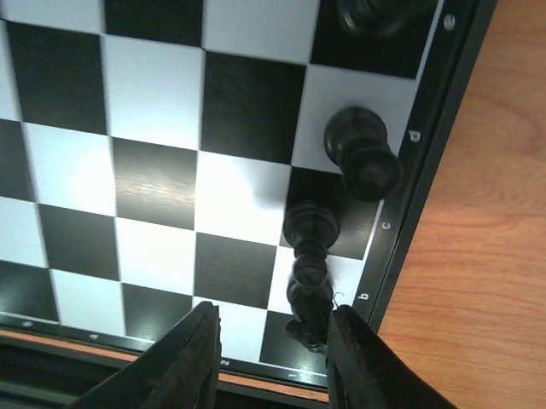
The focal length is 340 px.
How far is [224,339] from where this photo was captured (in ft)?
0.485

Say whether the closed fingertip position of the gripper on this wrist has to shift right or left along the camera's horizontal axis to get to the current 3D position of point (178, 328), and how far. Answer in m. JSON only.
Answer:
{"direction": "left", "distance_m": 0.021}

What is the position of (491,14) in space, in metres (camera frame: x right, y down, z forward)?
(0.059, -0.051, 0.089)

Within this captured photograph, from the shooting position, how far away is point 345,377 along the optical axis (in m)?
0.075

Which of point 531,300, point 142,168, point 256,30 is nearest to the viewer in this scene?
point 256,30

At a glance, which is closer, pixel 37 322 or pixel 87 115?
pixel 87 115

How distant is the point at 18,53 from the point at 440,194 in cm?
15.4

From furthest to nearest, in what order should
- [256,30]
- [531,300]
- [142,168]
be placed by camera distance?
1. [531,300]
2. [142,168]
3. [256,30]

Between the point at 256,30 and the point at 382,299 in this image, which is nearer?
the point at 256,30

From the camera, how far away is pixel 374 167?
0.227ft

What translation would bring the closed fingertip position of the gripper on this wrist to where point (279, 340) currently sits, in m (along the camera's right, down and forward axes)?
(0.001, 0.025, 0.049)

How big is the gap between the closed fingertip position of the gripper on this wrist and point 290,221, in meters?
0.033

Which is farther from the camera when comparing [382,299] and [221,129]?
[382,299]

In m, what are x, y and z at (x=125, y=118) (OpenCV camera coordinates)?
(-0.049, -0.029, 0.111)

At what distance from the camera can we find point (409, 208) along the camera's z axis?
0.113 metres

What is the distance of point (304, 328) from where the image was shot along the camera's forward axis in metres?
0.109

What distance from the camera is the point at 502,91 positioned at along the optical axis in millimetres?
110

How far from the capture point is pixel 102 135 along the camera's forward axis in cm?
11.4

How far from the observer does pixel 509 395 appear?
0.166 m

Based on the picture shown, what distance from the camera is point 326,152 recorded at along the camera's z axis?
0.339 feet

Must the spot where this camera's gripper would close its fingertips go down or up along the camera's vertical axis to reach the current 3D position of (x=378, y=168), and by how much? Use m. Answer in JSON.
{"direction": "up", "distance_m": 0.041}

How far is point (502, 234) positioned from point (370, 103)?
81mm

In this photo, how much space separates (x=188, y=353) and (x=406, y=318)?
0.396 feet

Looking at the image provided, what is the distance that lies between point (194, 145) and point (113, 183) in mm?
36

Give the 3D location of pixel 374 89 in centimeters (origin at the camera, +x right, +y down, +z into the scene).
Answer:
(3.0, -3.4, 9.9)

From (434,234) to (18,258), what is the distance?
0.575ft
